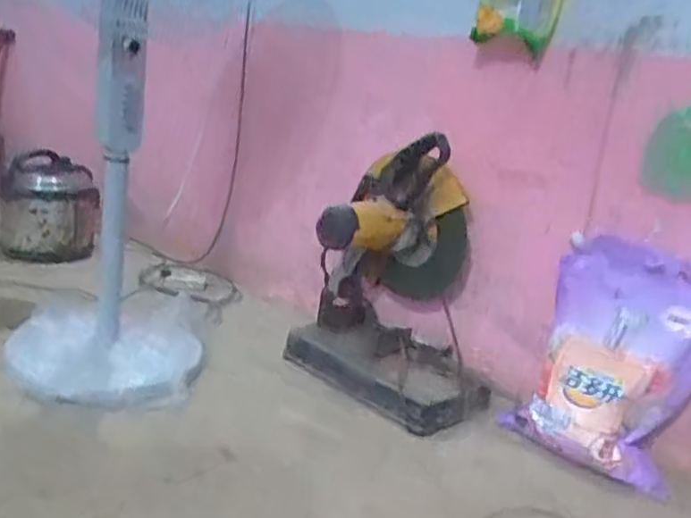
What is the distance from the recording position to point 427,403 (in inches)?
59.15

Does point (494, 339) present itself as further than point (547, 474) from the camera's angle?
Yes

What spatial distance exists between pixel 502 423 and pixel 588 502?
9.65 inches

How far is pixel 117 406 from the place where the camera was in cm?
133.2

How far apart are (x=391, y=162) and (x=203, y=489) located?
700mm

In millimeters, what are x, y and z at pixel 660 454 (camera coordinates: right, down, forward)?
(686, 426, 1562)

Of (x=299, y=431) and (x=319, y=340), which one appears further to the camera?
(x=319, y=340)

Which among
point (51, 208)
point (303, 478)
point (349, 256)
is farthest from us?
point (51, 208)

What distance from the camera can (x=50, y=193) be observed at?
1.847 metres

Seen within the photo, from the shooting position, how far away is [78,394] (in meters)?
1.356

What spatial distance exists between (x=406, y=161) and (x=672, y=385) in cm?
69.3

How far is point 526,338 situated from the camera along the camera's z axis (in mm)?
1544

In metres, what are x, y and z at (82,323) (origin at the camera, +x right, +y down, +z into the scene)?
(-0.570, 0.141, 1.551)

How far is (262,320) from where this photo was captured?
6.187ft

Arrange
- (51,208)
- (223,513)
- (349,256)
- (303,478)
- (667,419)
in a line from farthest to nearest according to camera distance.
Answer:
(51,208), (349,256), (667,419), (303,478), (223,513)

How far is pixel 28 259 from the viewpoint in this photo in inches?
75.67

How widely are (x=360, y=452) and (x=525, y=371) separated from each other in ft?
1.349

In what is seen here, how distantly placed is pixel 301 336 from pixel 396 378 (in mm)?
227

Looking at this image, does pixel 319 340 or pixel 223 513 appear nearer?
pixel 223 513

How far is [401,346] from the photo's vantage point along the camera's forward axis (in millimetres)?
1586

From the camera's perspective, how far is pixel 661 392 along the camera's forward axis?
4.713ft

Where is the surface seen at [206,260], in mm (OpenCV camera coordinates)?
(-454, 4, 2343)

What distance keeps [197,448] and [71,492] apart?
25.2 centimetres
